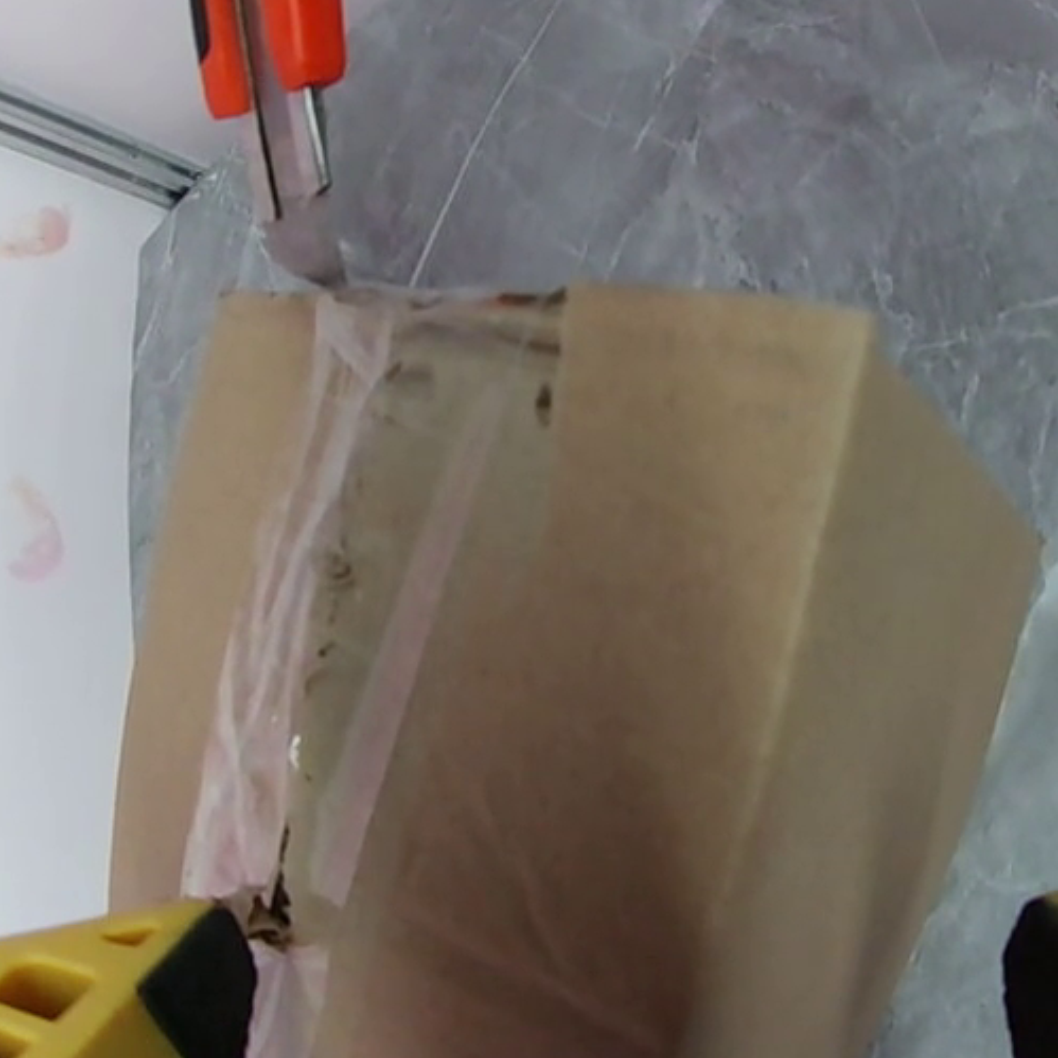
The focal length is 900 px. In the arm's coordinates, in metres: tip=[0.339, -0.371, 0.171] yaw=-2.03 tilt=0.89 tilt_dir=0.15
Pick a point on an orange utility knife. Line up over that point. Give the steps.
Orange utility knife: pixel (278, 26)
Where the gripper would land: (979, 801)
Error right in the image ≈ -0.048 m
Error up in the image ≈ 0.130 m
Image right, in the arm's axes = (cos(yaw), sin(yaw)) = (cos(-2.03), sin(-2.03)) = (-0.443, -0.896)
Image up, in the arm's axes = (-sin(yaw), cos(yaw)) = (0.896, -0.443)
Move = error right × image right + error up × image up = -0.048 × (-0.443, -0.896) + 0.130 × (0.896, -0.443) = (0.138, -0.015) m
Target = tip + move = (0.339, -0.371) + (0.138, -0.015) = (0.477, -0.386) m
Length of the move = √(0.138² + (-0.015)²) = 0.139 m
Already lined up (within 0.02 m)? 0.139 ≥ 0.02, so no
